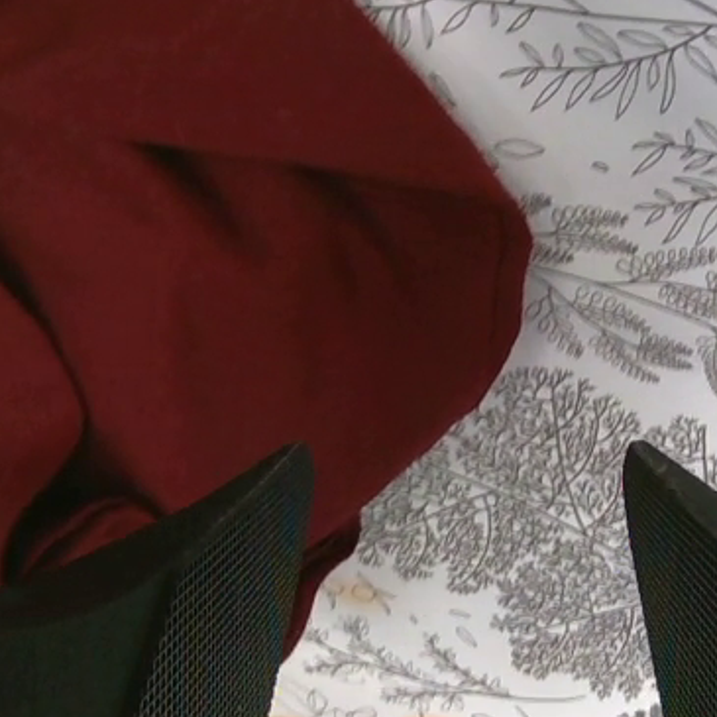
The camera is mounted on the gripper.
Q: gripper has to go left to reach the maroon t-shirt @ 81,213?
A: Yes
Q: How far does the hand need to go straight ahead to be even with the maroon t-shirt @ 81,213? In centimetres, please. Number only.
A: 5.2
